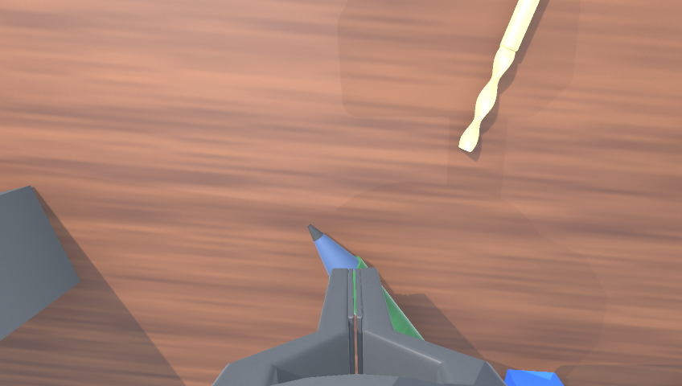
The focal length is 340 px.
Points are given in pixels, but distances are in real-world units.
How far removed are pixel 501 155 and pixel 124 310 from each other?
0.530 ft

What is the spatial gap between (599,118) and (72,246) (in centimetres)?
19.8

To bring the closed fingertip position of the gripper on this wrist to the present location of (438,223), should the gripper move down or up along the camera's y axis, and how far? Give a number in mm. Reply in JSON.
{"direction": "up", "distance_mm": 22}

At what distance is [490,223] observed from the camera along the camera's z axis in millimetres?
126

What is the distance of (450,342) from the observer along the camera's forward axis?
144 mm

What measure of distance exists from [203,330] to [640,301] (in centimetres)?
17.7

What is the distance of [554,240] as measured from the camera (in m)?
0.127

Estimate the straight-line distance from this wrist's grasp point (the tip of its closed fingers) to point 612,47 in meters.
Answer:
0.112

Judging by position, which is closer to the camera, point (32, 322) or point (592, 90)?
point (592, 90)

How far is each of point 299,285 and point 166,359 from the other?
2.85 inches

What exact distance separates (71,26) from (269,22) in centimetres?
6.4

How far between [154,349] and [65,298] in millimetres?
42

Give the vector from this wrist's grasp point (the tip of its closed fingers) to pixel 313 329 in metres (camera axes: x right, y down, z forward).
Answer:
(-0.016, 0.024, 0.038)

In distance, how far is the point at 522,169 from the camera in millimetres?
120

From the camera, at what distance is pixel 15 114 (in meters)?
0.120

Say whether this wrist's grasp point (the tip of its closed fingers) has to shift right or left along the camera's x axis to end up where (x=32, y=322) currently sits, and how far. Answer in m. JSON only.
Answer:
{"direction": "left", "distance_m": 0.138}

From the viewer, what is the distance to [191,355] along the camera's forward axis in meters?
0.151

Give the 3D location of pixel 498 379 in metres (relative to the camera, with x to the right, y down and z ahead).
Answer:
(0.028, 0.033, 0.061)

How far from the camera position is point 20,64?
115 millimetres

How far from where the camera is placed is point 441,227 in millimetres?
128

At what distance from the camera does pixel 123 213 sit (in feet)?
0.429

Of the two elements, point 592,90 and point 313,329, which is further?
point 313,329

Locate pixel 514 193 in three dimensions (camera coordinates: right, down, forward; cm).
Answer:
(6.2, 0.0, 12.2)

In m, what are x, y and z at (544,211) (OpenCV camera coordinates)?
(0.074, 0.007, 0.124)

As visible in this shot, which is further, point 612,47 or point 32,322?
point 32,322
